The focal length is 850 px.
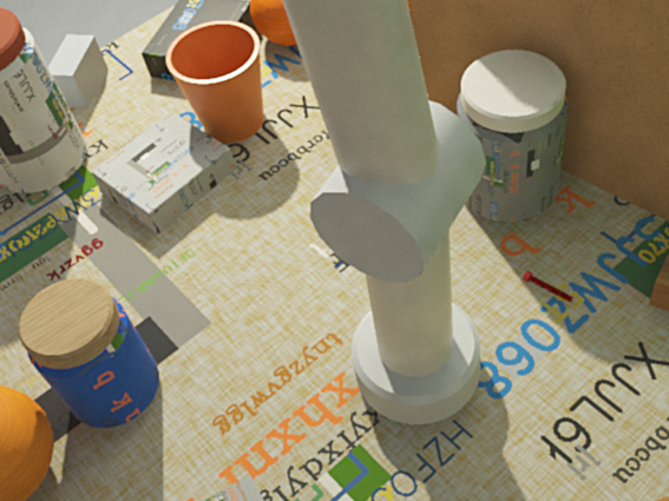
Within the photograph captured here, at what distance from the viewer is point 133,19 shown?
209.8 cm

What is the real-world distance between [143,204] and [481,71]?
27.5 cm

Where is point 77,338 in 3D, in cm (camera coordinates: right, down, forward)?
(-15.2, 5.2, 50.7)

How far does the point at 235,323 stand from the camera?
0.613m

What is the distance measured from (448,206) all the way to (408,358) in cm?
13.7

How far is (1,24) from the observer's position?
638 mm

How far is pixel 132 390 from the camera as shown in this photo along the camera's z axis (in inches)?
21.75

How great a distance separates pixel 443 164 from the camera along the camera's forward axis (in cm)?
40.2

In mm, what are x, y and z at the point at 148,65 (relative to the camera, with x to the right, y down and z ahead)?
(-169, -168, 780)

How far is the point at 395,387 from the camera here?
526 millimetres

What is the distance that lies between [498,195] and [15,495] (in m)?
0.374

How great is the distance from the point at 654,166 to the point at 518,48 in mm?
127

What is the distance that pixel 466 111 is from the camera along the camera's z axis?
57.5cm

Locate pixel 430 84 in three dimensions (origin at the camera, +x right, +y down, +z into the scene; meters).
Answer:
(0.079, -0.138, 0.703)

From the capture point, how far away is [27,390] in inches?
23.69

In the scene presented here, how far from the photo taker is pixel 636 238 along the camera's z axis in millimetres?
612
